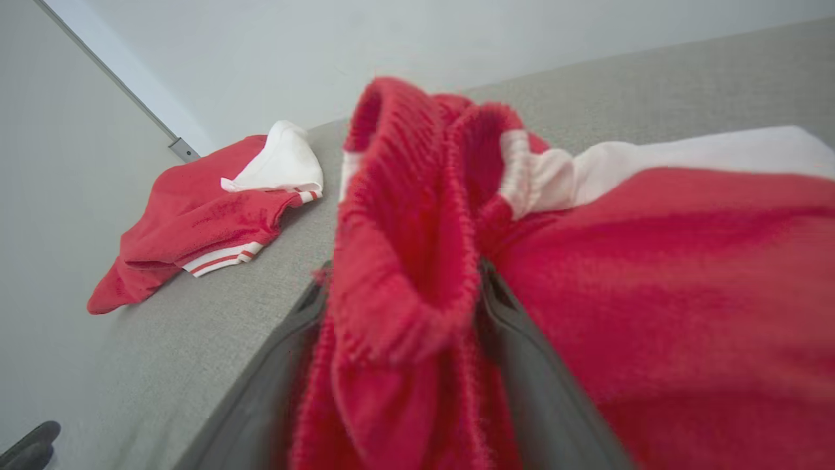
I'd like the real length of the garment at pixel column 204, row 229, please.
192 mm
